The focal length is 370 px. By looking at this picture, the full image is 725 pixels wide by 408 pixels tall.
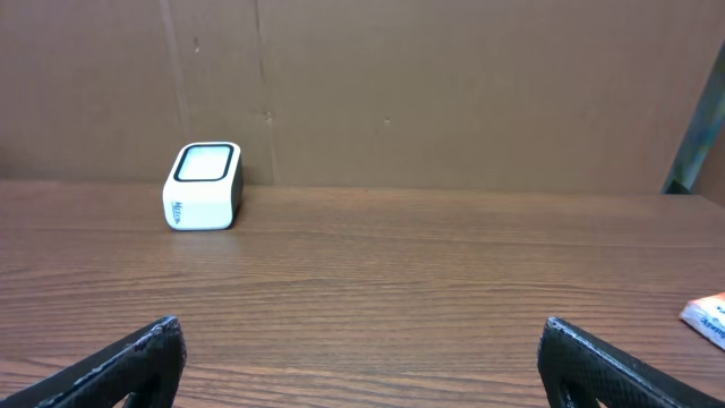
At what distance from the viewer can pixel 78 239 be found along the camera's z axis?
47.7 centimetres

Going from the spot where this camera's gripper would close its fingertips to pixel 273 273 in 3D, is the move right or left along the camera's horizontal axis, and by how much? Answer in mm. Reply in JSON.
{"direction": "left", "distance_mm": 96}

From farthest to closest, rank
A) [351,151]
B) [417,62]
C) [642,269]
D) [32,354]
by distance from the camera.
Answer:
[351,151]
[417,62]
[642,269]
[32,354]

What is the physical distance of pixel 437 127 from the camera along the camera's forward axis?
58.0 cm

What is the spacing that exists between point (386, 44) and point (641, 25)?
1.152ft

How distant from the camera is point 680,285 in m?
0.395

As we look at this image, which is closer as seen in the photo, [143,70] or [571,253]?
[571,253]

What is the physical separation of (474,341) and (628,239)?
0.306 metres

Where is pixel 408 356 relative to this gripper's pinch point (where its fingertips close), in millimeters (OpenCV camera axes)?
(42, 95, 215)

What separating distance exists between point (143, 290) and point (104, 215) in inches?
8.72

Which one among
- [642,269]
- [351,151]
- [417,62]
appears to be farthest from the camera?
[351,151]

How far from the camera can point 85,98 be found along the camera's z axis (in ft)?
1.962

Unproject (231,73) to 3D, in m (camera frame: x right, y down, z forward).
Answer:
(-0.197, -0.200, 0.566)

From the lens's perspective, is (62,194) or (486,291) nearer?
(486,291)

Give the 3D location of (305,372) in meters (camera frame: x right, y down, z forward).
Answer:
(-0.044, 0.137, 0.296)

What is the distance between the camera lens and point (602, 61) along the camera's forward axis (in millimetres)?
525

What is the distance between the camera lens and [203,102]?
0.588m

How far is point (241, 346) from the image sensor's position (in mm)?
320

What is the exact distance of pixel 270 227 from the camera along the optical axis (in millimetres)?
507

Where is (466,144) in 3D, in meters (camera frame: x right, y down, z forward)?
(0.171, -0.093, 0.589)

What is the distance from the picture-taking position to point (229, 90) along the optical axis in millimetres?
577

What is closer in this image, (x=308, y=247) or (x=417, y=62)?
(x=308, y=247)

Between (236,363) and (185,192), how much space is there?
10.18 inches

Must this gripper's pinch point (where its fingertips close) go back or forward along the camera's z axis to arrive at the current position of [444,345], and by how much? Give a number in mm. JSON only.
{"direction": "forward", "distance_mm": 226}

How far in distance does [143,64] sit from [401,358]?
572 mm

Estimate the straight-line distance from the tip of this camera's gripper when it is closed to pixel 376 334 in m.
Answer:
0.252

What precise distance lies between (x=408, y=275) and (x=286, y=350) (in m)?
0.158
